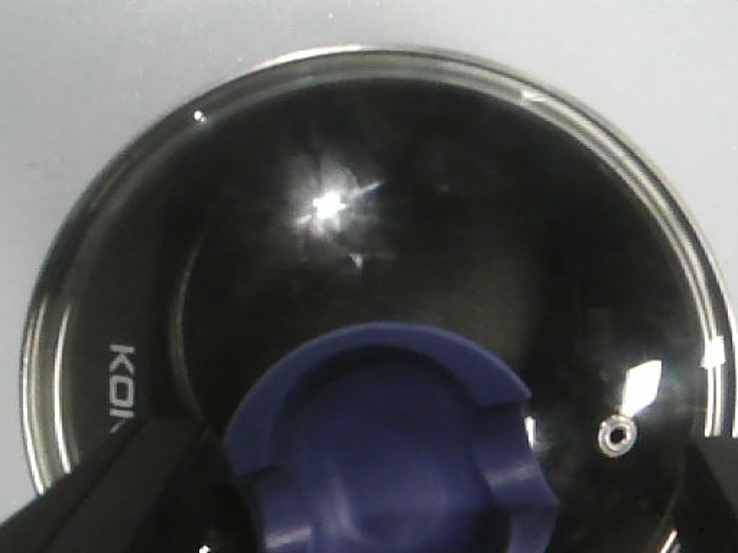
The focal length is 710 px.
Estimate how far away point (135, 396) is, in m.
0.167
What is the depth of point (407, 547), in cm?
13.0
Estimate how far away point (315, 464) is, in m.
0.127
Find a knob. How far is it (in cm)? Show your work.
Location: (384, 484)
Endpoints: (254, 515), (534, 453)
Span in the image = sqrt((534 - 254)^2 + (515 - 453)^2) = 287 px
Actual span ≈ 5.1 cm
Distance = focal length * actual span / span in the image = 710 * 5.1 / 287 = 12.6 cm
